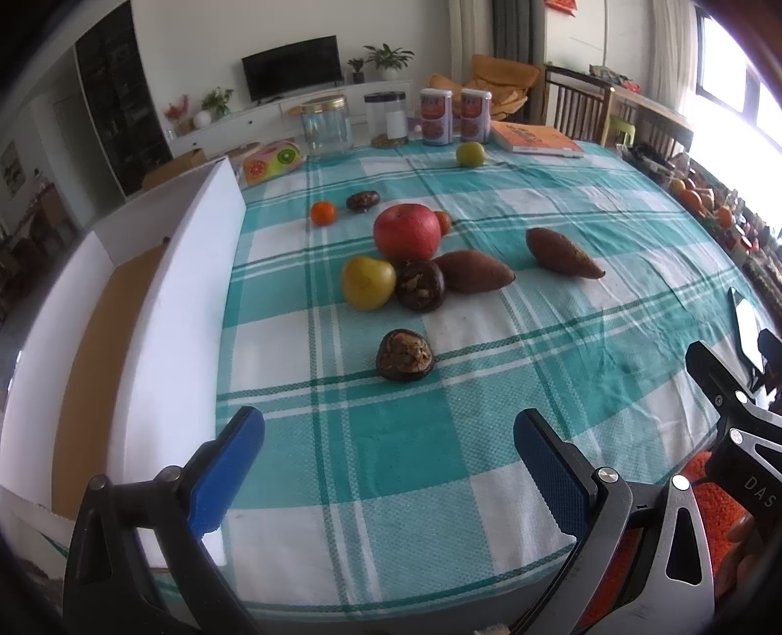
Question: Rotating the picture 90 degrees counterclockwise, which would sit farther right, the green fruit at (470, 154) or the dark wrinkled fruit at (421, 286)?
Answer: the dark wrinkled fruit

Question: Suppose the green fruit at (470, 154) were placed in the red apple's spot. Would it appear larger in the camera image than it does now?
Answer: yes

